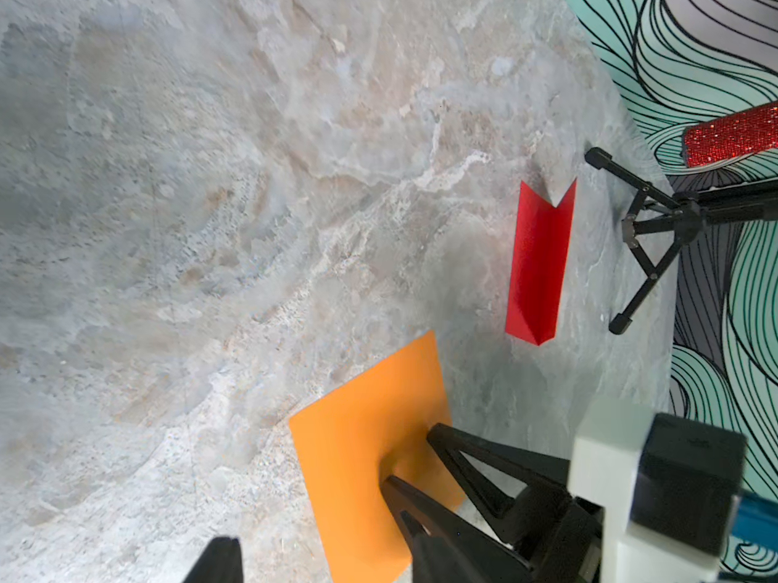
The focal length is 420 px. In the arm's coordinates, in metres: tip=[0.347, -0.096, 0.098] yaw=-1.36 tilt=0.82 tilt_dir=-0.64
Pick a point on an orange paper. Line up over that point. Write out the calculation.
Orange paper: pixel (356, 451)
Where the gripper would land: (181, 462)
Offset right in the picture ≈ 0.096 m
Offset up in the picture ≈ -0.011 m (measured parallel to the ground, though from here the point appears above the landing spot)
Picture right, in the arm's axes = (cos(yaw), sin(yaw)) = (cos(-1.36), sin(-1.36)) = (0.209, -0.978)
Picture up, in the arm's axes = (-sin(yaw), cos(yaw)) = (0.978, 0.209)
Move = offset right × picture right + offset up × picture up = 0.096 × (0.209, -0.978) + (-0.011) × (0.978, 0.209) = (0.009, -0.096) m
Target = tip + move = (0.347, -0.096) + (0.009, -0.096) = (0.356, -0.192) m
Length of the move = √(0.009² + (-0.096)²) = 0.096 m
Lined up before moving (within 0.02 m)? 0.096 ≥ 0.02, so no
